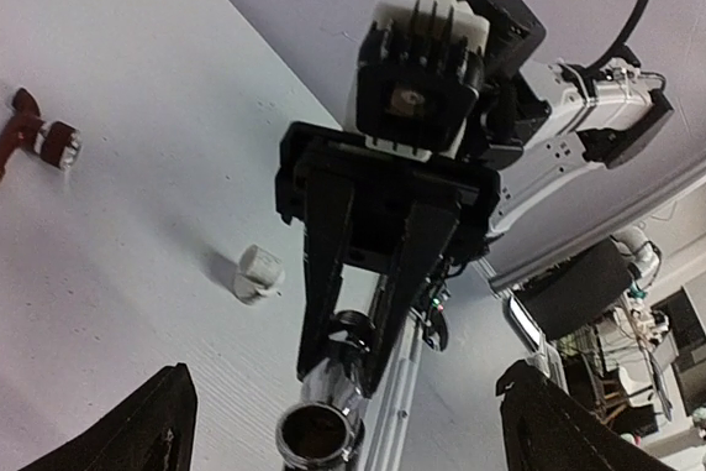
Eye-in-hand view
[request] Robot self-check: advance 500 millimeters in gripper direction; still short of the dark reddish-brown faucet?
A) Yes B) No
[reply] B
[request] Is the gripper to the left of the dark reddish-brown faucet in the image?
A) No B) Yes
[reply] A
